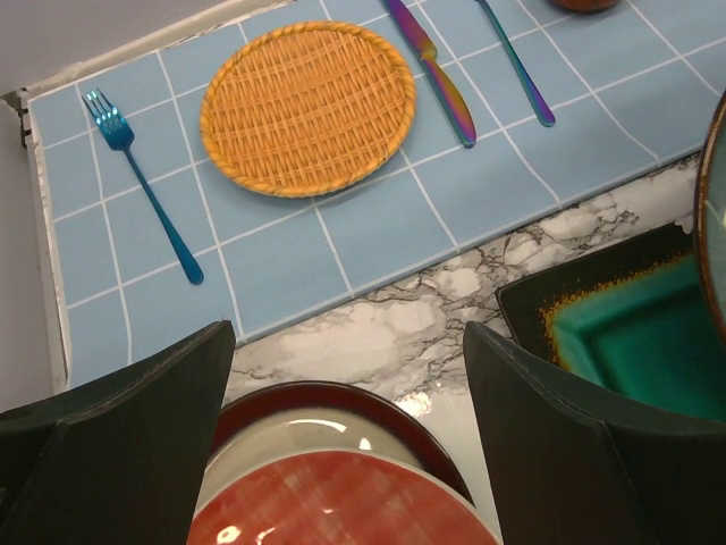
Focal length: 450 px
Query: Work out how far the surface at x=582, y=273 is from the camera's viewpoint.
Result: 288 millimetres.
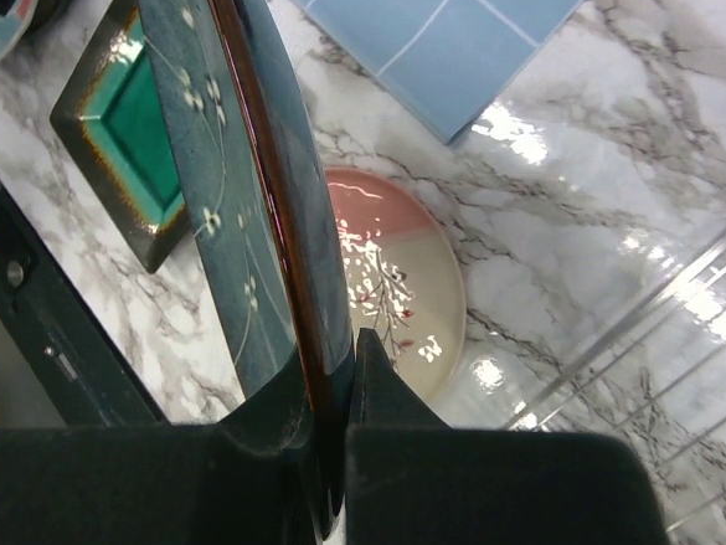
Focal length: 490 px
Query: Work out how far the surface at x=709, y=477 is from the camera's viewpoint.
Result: 290 millimetres.
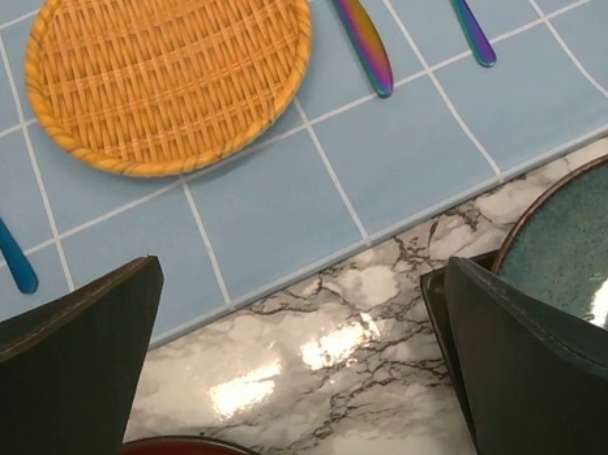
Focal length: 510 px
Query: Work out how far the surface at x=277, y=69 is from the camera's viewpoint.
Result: 301 millimetres.
